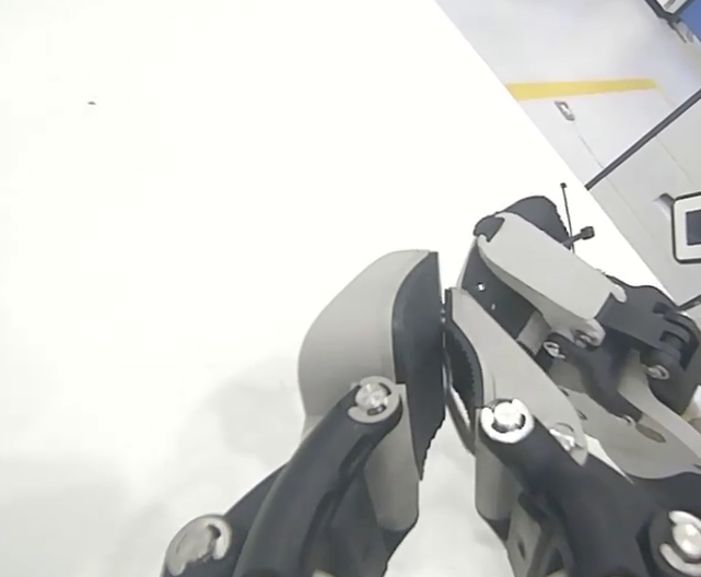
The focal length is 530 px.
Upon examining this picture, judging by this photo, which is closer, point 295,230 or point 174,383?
point 174,383

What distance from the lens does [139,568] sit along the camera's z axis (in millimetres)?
193

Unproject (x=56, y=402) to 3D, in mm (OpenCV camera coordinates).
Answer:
(-110, 43, 208)

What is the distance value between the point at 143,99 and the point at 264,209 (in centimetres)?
8.7

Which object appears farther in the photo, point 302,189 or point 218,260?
point 302,189

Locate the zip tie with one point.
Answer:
(568,212)

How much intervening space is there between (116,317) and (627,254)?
0.472m

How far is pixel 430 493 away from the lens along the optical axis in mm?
257

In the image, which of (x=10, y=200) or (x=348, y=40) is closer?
(x=10, y=200)

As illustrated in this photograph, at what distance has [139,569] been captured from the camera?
0.193 meters

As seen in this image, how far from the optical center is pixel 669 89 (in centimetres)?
283.7

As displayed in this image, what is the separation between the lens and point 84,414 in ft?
0.691

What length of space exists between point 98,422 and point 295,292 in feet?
0.359

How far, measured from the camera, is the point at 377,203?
34.9 cm

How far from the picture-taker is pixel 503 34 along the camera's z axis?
2081mm

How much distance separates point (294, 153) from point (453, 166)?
148 millimetres

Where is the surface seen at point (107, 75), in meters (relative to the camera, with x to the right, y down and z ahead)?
(-0.129, -0.114, 0.290)

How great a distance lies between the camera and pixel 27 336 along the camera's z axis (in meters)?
0.215
